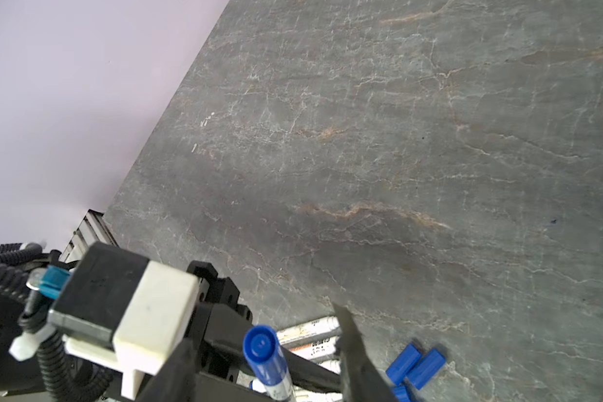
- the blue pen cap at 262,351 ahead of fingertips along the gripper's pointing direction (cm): 1.5
